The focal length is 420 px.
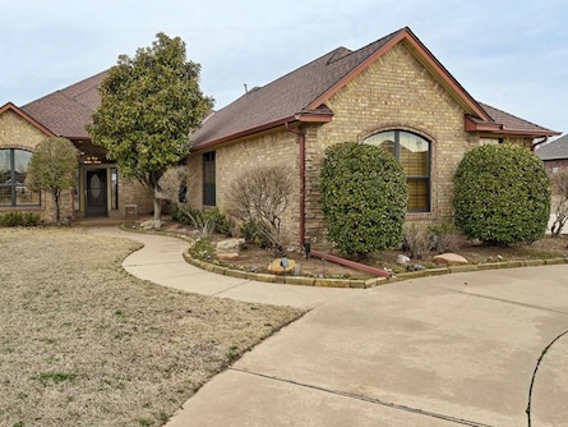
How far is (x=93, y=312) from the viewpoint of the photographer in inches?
210

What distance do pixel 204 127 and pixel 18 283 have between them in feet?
41.9

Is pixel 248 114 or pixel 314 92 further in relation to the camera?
pixel 248 114

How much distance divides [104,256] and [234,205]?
3.52 meters

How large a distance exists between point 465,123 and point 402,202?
4163mm

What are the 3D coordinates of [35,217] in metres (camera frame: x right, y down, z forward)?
(-9.61, 0.18, 15.27)

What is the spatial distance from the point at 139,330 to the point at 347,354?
2322 millimetres

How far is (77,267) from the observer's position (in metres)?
8.12

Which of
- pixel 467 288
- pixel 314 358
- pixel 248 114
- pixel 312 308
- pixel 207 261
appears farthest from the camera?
pixel 248 114

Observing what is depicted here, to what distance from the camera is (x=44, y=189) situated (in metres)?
14.7

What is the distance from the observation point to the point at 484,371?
4.00 metres

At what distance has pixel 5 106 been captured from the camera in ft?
47.8

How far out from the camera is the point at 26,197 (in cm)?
1547

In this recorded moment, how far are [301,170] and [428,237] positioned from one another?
3355mm

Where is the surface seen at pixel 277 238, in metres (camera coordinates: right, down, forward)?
(-0.16, 0.54, 9.18)

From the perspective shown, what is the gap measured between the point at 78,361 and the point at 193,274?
4.00 metres

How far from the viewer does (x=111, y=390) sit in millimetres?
3309

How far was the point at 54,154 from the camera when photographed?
47.1 ft

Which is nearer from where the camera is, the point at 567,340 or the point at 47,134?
the point at 567,340

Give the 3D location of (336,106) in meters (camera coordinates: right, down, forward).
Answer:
(1.20, -2.50, 9.76)

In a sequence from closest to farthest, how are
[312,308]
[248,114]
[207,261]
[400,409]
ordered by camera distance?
[400,409], [312,308], [207,261], [248,114]

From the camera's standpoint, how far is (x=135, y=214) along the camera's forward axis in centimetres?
1851

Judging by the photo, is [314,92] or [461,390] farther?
[314,92]
